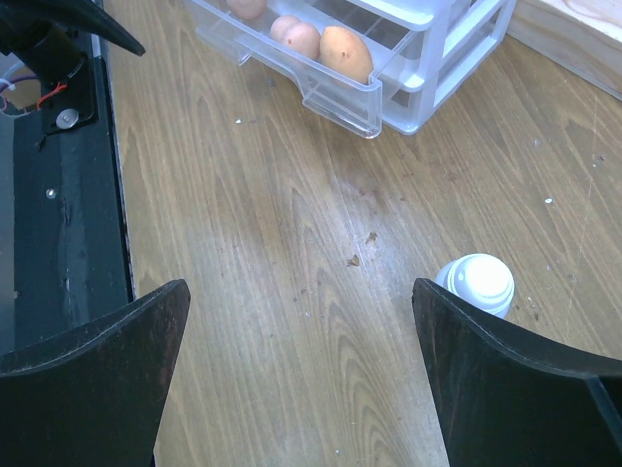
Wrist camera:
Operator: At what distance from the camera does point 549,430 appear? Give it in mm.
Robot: 63 millimeters
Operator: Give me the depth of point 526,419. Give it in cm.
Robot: 6.9 centimeters
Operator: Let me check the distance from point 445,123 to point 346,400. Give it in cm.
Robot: 28.7 centimeters
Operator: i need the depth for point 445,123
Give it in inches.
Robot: 15.9 inches
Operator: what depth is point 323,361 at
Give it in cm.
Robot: 34.1 centimeters
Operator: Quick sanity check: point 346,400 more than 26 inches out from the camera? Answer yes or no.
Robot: no
